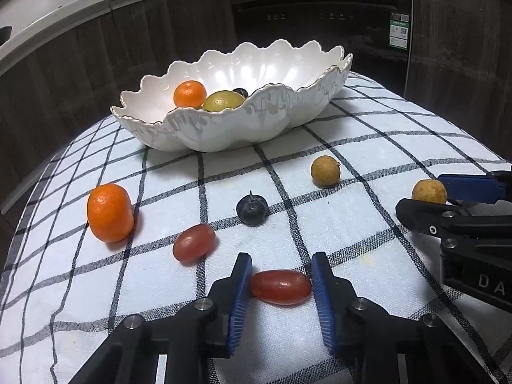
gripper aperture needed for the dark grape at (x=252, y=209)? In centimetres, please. about 2cm
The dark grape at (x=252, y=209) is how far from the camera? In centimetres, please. about 15cm
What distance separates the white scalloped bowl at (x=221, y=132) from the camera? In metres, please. about 0.17m
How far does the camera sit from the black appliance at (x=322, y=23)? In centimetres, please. about 49cm
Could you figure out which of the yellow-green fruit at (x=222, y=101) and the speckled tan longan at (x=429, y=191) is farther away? the yellow-green fruit
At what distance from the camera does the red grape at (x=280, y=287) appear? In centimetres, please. about 11cm
